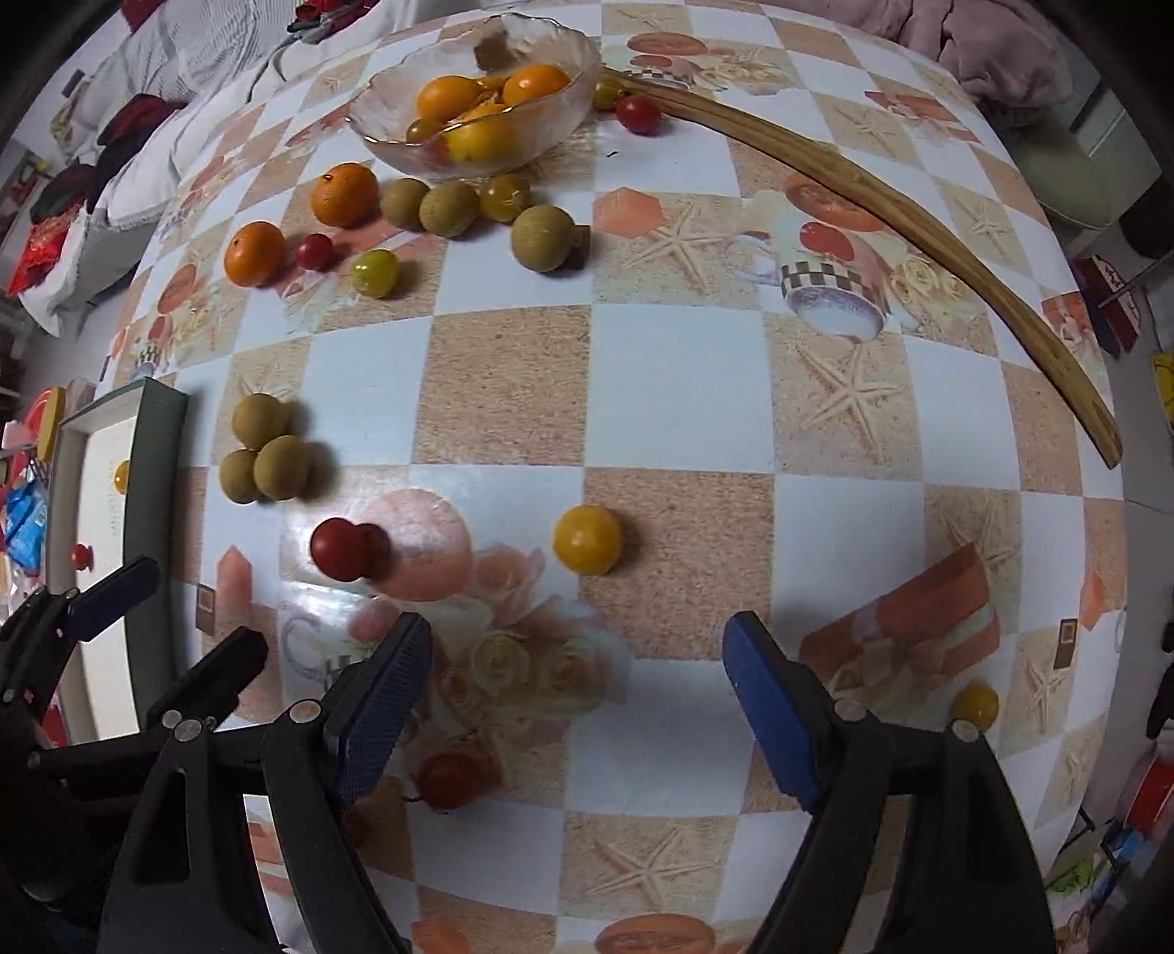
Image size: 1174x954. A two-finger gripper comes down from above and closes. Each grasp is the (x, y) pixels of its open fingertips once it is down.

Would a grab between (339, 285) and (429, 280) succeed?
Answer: Yes

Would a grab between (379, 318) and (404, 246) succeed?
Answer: Yes

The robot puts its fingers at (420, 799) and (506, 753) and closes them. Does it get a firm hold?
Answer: Yes

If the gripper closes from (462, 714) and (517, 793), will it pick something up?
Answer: No

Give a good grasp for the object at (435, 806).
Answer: [[410, 735], [502, 809]]

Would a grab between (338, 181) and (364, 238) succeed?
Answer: Yes

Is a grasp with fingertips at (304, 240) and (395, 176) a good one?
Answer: No

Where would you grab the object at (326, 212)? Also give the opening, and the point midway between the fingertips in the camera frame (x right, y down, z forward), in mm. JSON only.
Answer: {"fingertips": [[347, 238], [376, 170]], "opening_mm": 53, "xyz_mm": [-113, -158, 180]}

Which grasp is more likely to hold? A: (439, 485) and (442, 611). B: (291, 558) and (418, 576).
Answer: B

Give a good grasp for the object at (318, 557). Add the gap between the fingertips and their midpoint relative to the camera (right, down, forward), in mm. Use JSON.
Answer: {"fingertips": [[349, 608], [351, 493]], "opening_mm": 45, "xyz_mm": [-88, 19, 159]}

